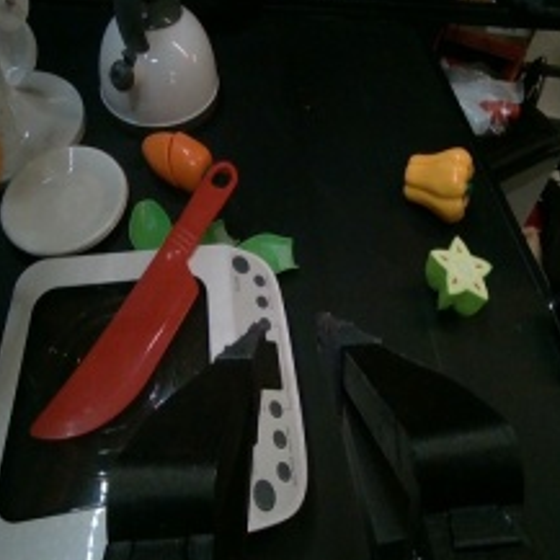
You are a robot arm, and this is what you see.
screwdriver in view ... no
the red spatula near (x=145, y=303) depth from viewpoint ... 25.7 centimeters
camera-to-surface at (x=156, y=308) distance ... 25.5 centimeters
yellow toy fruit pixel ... (x=437, y=179)
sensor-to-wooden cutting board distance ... no wooden cutting board visible
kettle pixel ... (x=156, y=45)
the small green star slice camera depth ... 30.6 centimeters
